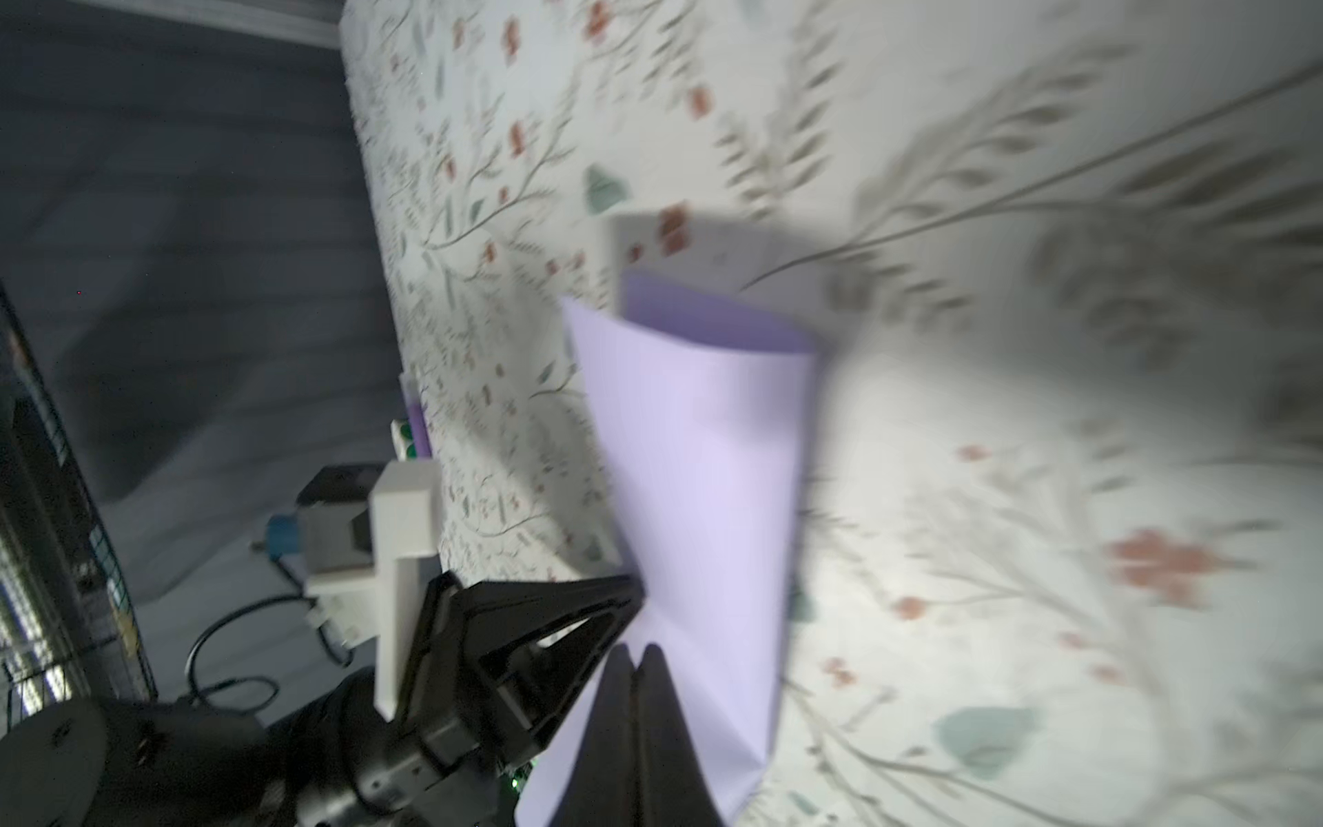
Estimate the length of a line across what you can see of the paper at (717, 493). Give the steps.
Real size ~ 17.1 cm
Edge pixels: (681, 286), (765, 765)
Apparent size = sqrt((765 - 681)**2 + (765 - 286)**2) = 486 px
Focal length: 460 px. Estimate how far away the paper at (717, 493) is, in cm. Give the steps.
Distance from the camera = focal length * real size / apparent size = 460 * 17.1 / 486 = 16.2 cm
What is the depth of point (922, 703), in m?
0.124
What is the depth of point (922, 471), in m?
0.112
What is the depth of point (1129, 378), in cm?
8.1
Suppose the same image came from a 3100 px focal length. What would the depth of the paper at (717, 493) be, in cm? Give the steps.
Distance from the camera = focal length * real size / apparent size = 3100 * 17.1 / 486 = 109.1 cm
